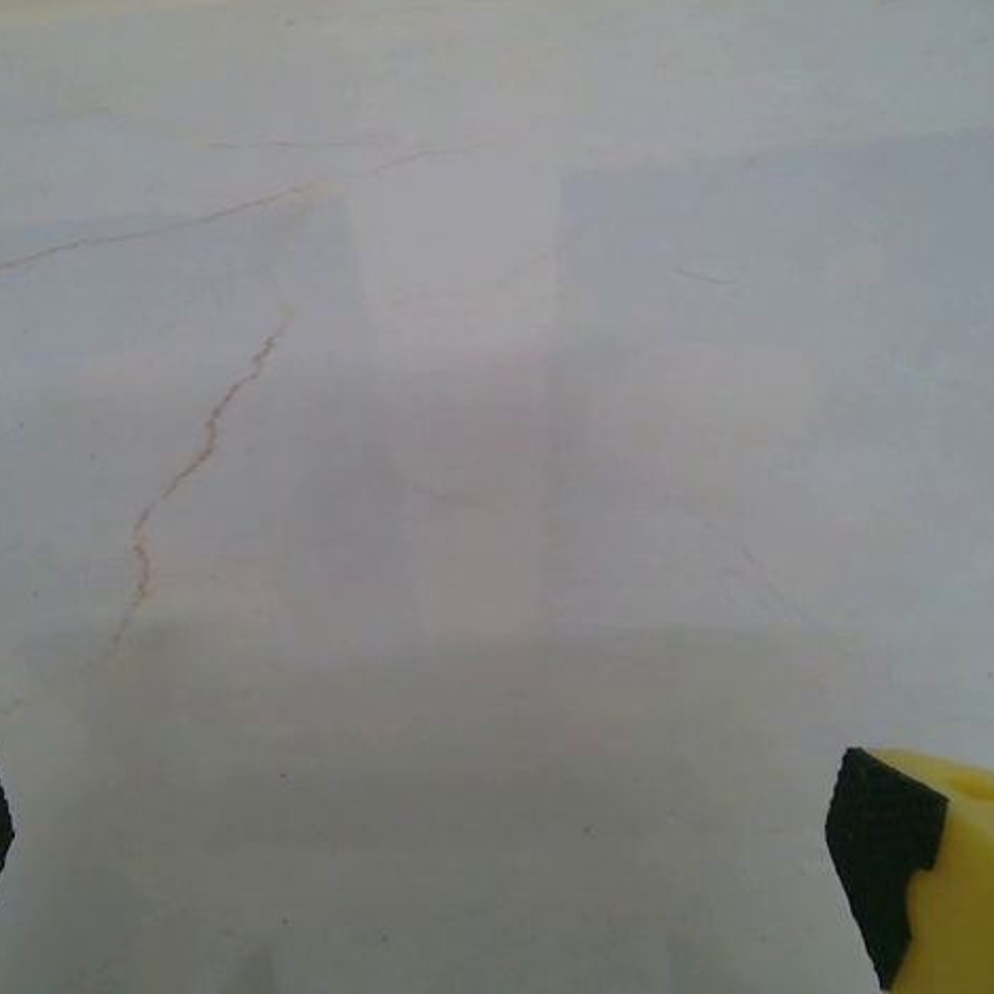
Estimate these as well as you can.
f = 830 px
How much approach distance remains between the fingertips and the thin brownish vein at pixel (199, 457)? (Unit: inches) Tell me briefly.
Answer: 4.6 inches more.
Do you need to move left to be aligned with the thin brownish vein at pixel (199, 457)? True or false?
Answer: true
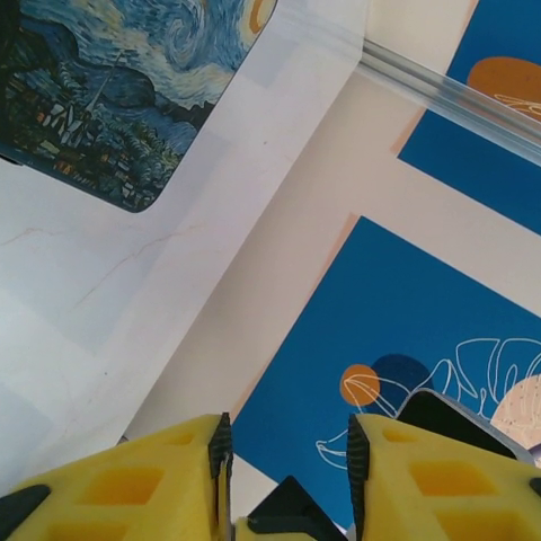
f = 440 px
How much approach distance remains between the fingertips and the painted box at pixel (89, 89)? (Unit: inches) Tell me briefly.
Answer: 3.1 inches more.
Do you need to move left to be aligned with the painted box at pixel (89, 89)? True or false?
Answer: true
